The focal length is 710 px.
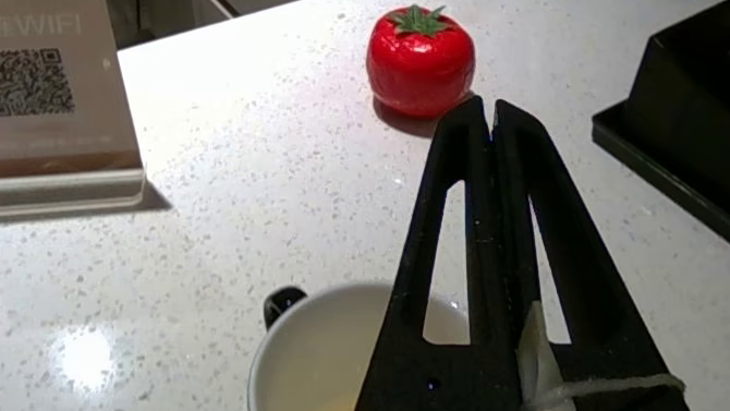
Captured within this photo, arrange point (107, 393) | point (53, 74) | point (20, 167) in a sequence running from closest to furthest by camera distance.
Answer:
point (107, 393), point (53, 74), point (20, 167)

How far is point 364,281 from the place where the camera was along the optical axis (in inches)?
11.31

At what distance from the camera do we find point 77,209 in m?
0.441

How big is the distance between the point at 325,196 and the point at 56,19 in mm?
180

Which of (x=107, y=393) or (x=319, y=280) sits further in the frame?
(x=319, y=280)

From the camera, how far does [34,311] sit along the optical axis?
39.3 cm

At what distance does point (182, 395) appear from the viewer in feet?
1.197

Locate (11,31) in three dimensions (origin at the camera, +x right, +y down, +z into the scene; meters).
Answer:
(-0.181, -0.091, 0.378)

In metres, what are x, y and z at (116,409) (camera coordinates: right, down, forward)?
(-0.118, 0.096, 0.359)

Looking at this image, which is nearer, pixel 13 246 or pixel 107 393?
pixel 107 393

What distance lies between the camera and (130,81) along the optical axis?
0.530 metres

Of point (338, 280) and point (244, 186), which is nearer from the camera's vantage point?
point (338, 280)

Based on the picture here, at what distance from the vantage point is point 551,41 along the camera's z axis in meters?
0.588

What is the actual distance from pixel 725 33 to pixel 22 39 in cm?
44.4

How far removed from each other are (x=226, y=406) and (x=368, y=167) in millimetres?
182

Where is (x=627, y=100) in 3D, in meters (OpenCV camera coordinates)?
(0.194, -0.078, 0.507)

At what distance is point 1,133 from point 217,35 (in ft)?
0.659

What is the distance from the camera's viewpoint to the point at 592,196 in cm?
46.0

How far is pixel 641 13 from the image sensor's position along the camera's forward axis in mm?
627

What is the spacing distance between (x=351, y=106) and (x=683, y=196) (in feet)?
0.781

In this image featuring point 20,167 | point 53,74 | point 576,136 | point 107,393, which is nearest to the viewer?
point 107,393

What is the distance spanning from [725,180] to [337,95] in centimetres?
27.3

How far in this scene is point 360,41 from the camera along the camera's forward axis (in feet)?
1.892
